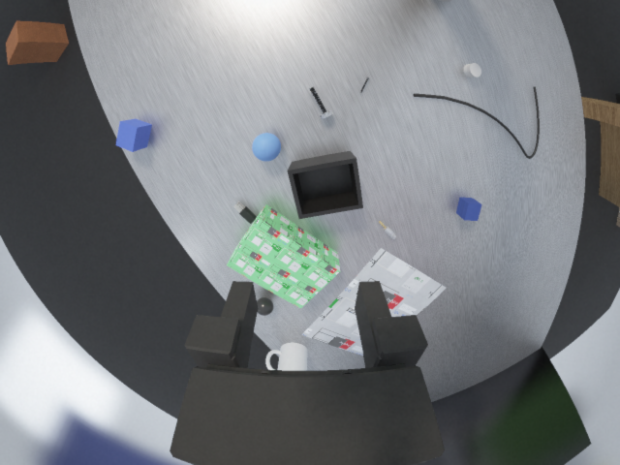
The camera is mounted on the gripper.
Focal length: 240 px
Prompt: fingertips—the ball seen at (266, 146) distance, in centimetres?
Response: 24.0

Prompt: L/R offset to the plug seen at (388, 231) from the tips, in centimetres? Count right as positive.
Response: 14.4

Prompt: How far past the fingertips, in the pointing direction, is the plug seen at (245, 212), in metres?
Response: 0.255

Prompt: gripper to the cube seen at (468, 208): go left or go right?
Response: right

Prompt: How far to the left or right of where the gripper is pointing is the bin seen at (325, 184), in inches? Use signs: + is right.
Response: 1.2

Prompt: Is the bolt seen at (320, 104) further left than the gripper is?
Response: no

